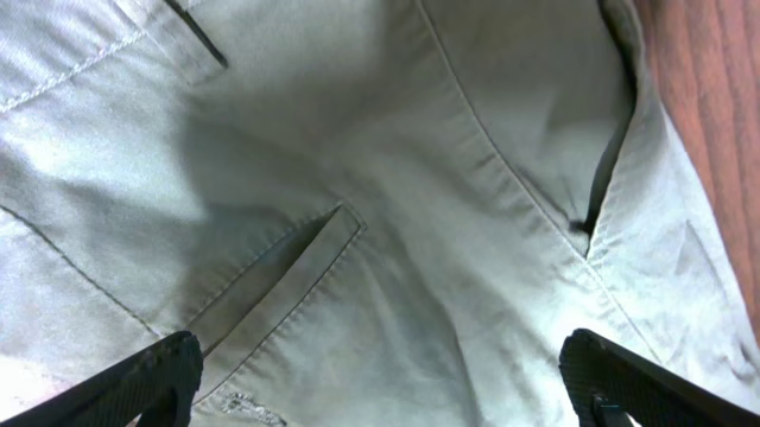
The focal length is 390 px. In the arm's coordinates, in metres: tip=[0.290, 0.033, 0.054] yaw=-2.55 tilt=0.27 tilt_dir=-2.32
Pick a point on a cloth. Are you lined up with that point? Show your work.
Cloth: pixel (365, 185)
Where the gripper would land: (337, 234)
Gap right in the picture ≈ 0.012 m
Gap up in the picture ≈ 0.020 m
Picture right, in the arm's axes = (cos(yaw), sin(yaw)) = (cos(-2.55), sin(-2.55)) = (-0.830, -0.558)
Picture up, in the arm's axes = (-sin(yaw), cos(yaw)) = (0.558, -0.830)
Move = gap right · picture right + gap up · picture up = 0.012 · (-0.830, -0.558) + 0.020 · (0.558, -0.830) = (0.001, -0.023) m
Target = tip + move = (0.290, 0.033) + (0.001, -0.023) = (0.291, 0.010) m
Length of the move = √(0.001² + (-0.023)²) = 0.023 m
Lined up (within 0.02 m)? 0.023 ≥ 0.02, so no
